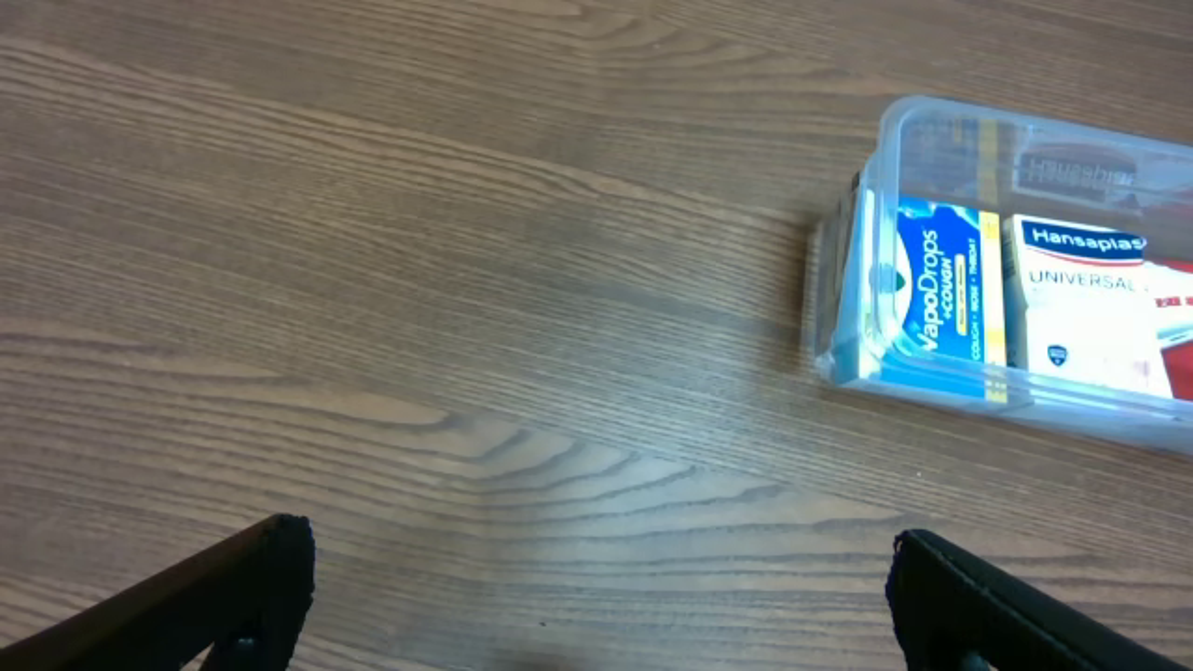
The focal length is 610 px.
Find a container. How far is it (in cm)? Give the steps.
Pixel: (975, 164)
Opposite edges: (990, 414), (1046, 119)
Apparent size = sqrt((1046 - 990)**2 + (414 - 119)**2) = 300 px
Actual size ~ 15.3 cm
Distance = focal length * actual size / apparent size = 610 * 15.3 / 300 = 31.1 cm
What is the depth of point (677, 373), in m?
0.34
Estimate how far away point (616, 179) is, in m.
0.37
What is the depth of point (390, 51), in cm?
38.2
